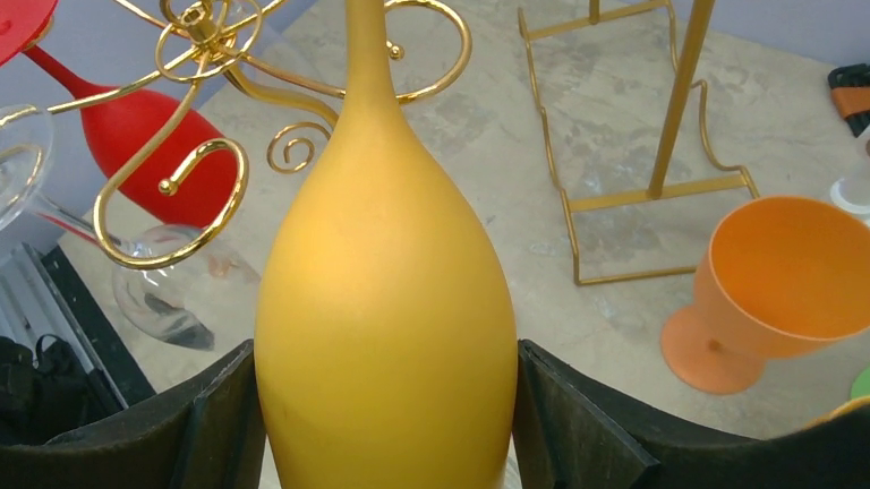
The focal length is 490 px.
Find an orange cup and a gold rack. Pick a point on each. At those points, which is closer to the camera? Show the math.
Orange cup: pixel (781, 282), depth ~ 30.3 cm
Gold rack: pixel (660, 191), depth ~ 41.1 cm
Depths: 30.3 < 41.1
Answer: orange cup
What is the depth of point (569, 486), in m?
0.086
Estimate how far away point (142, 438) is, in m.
0.065
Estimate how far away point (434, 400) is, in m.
0.100
